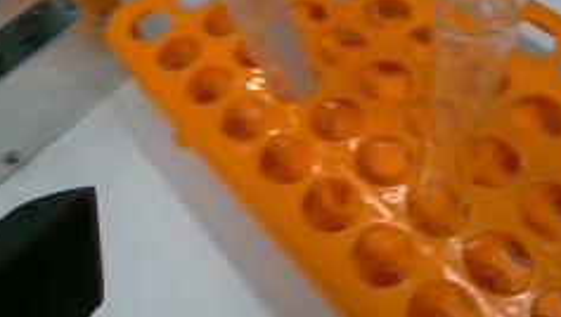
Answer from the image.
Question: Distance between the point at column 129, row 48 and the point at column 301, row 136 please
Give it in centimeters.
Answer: About 8.5cm.

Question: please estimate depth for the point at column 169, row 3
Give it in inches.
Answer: About 8.5in.

